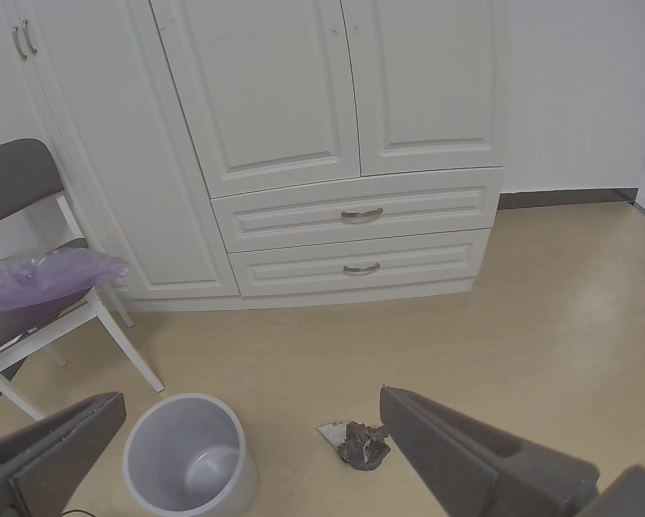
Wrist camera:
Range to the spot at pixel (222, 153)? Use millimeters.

Close to 631mm.

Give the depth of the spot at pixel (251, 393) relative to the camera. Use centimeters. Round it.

It's roughly 71cm from the lens.

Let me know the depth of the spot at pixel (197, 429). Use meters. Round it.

Estimated at 0.51m.

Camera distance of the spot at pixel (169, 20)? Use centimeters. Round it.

Around 43cm.

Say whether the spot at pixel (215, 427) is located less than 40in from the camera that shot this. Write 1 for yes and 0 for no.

1

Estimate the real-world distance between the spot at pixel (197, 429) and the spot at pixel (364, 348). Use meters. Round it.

About 0.51m, straight-line.

